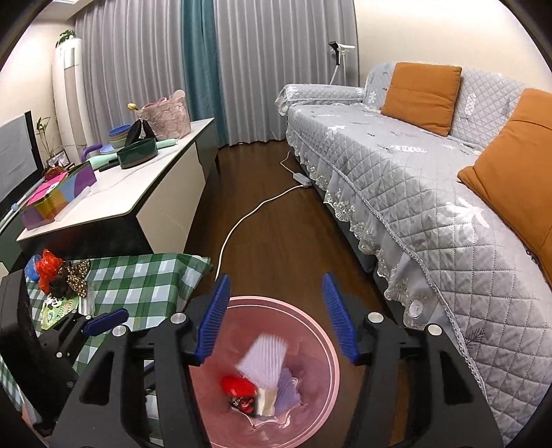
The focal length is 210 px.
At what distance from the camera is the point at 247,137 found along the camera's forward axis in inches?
80.52

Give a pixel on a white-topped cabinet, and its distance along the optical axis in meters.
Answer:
(138, 185), 0.395 meters

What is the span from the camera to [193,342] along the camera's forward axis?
0.068 m

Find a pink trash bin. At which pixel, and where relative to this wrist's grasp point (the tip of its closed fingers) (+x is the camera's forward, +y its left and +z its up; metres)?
(328,348), offset (0.117, -0.070, -0.128)

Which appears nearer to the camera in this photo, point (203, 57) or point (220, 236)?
point (220, 236)

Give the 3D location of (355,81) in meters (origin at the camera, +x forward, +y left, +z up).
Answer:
(1.694, -0.816, 1.488)

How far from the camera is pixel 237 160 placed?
67.09 inches

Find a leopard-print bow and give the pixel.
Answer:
(77, 277)

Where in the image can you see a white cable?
(249, 214)

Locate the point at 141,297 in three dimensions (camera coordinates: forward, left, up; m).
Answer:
(0.281, 0.218, -0.116)

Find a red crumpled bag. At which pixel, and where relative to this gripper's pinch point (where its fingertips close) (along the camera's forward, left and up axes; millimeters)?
[238, 384], offset (227, 82, -303)

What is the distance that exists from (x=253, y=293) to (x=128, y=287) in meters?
0.416

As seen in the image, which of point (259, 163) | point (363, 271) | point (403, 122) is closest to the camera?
point (363, 271)

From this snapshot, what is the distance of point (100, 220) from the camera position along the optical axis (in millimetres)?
302

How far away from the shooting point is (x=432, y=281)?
294 mm

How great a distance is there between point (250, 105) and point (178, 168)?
1619 millimetres

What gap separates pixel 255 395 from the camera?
1.166 ft

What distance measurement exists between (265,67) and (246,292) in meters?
1.983

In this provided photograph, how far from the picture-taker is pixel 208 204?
1116mm

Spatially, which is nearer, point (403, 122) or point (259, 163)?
point (403, 122)

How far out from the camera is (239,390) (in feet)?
1.135

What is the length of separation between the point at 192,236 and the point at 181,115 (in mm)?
537
